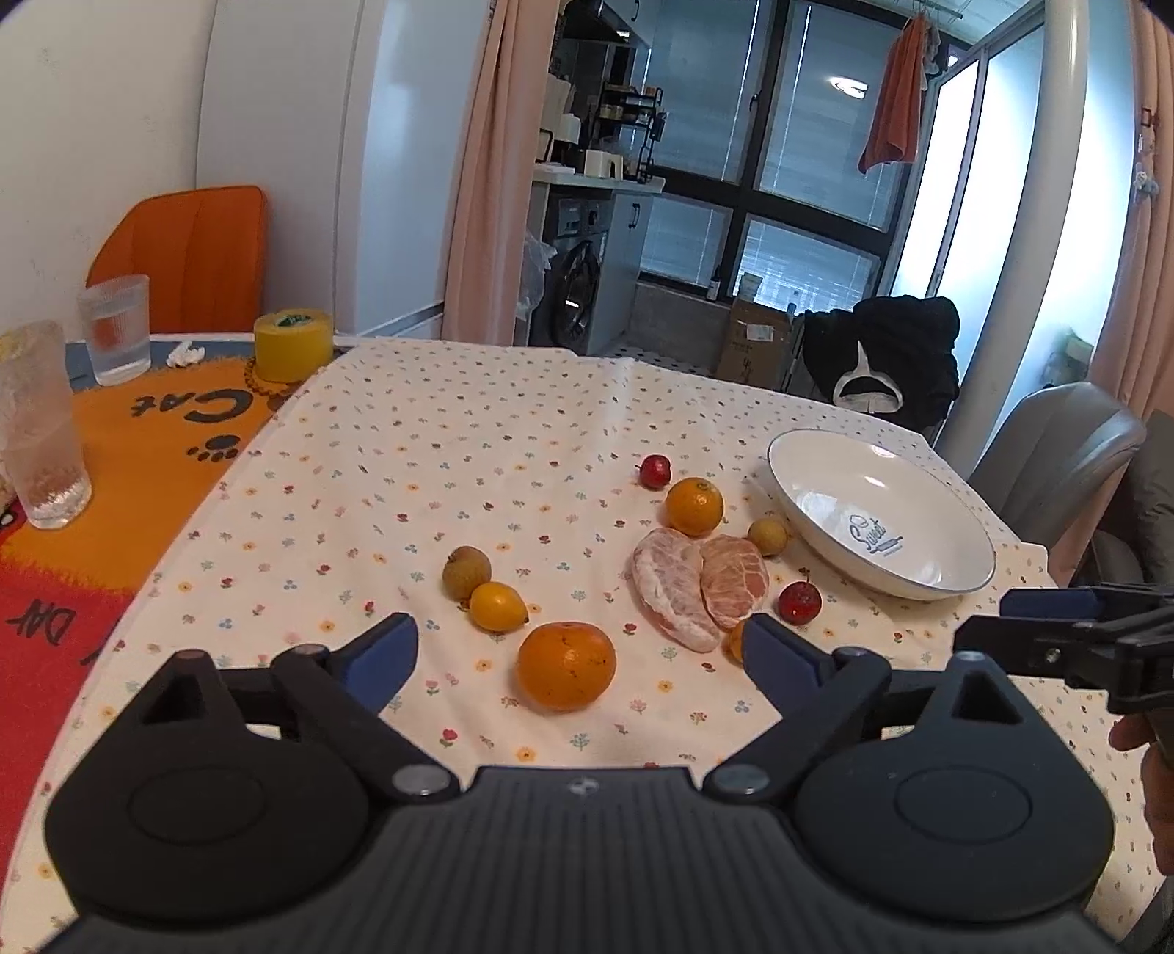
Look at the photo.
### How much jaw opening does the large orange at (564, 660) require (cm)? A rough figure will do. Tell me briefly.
4 cm

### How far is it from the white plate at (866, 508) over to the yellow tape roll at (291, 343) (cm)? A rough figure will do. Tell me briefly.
About 53 cm.

